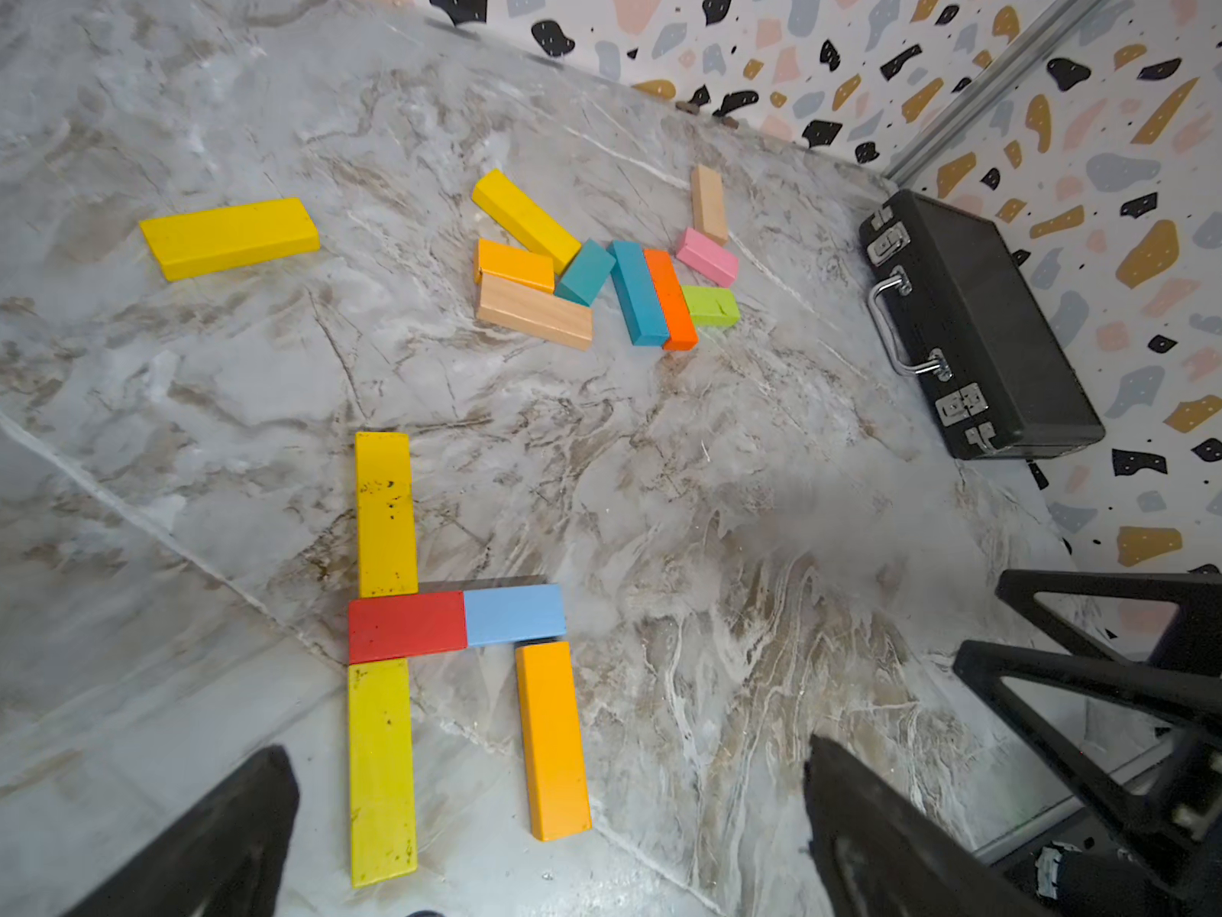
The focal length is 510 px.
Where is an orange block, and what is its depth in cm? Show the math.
Location: (551, 739)
Endpoints: (524, 744), (581, 738)
Size in pixels = sqrt((581 - 524)^2 + (744 - 738)^2) = 57 px
Real size: about 3.2 cm
Distance = focal length * real size / size in pixels = 510 * 3.2 / 57 = 28.6 cm
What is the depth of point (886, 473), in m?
0.50
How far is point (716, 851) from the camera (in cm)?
30.7
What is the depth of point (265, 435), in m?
0.29
